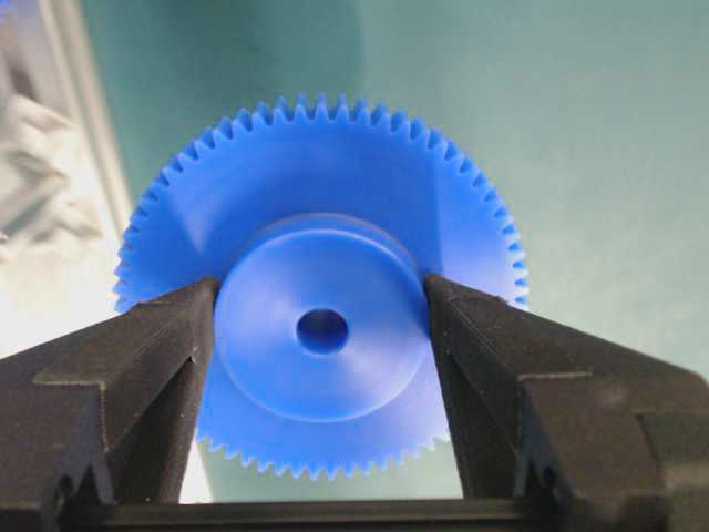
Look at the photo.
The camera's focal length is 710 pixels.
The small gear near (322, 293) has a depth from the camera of 156 millimeters.
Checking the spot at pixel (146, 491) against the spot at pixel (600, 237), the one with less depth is the spot at pixel (146, 491).
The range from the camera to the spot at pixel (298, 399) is 165 millimeters.
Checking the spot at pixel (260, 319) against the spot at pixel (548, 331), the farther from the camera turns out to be the spot at pixel (260, 319).
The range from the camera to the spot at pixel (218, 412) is 175 millimeters.
